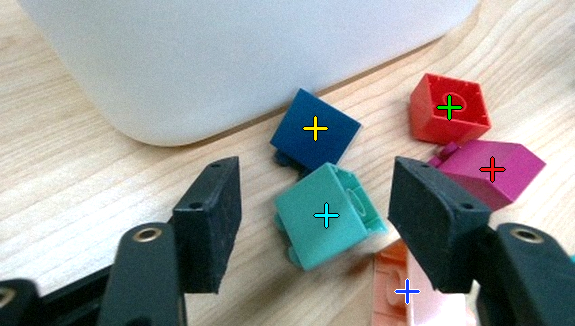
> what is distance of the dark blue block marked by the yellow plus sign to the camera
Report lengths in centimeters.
13.1 cm
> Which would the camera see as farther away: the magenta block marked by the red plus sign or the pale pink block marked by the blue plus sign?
The magenta block
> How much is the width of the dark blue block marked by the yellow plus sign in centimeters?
3.1 cm
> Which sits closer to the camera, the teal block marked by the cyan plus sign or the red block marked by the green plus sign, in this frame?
The teal block
